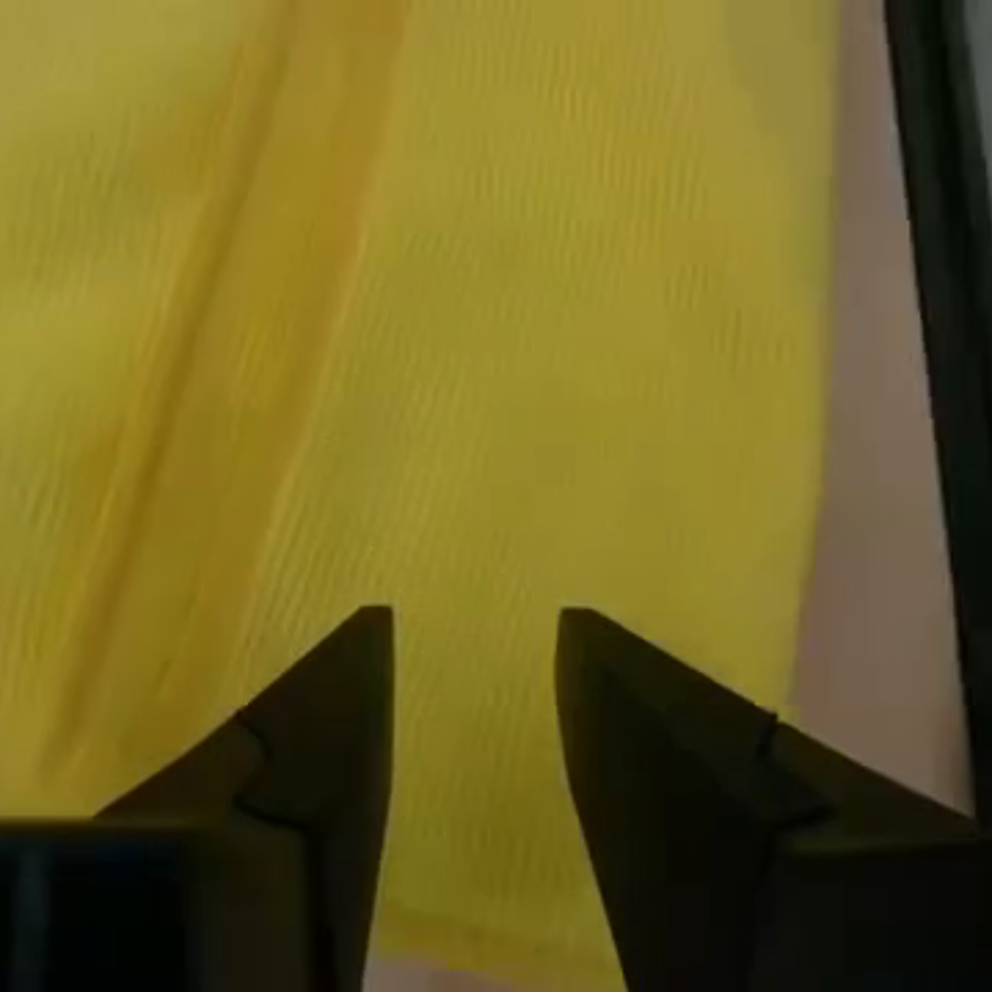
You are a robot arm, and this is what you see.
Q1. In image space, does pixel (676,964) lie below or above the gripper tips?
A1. below

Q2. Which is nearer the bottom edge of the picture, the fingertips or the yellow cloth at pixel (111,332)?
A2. the fingertips

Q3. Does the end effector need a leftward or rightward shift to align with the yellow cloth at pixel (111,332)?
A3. left

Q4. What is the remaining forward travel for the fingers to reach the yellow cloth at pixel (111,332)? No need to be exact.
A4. 4 cm

